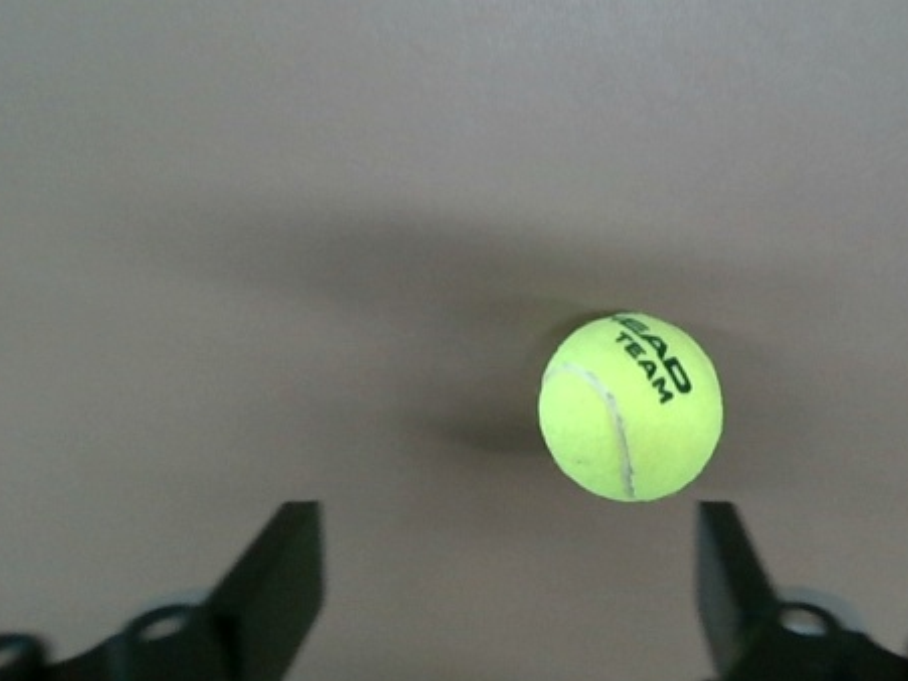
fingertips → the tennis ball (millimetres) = 100
